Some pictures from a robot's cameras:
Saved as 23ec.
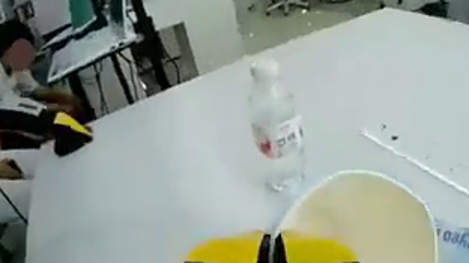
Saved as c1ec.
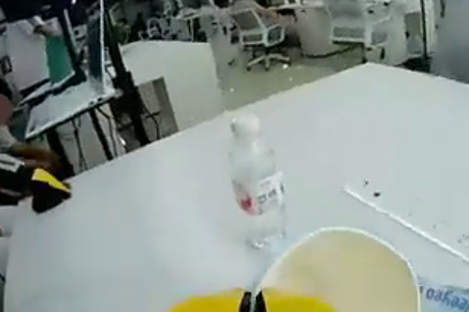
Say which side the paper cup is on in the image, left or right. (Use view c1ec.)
right
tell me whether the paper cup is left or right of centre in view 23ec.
right
